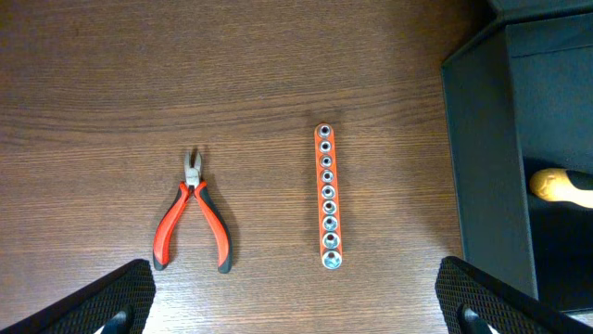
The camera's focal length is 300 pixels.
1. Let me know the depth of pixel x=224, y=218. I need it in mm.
~272mm
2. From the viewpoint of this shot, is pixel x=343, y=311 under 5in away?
no
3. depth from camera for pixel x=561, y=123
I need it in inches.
~9.9in
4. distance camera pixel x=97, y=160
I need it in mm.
~278mm
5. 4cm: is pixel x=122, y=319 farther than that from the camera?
yes
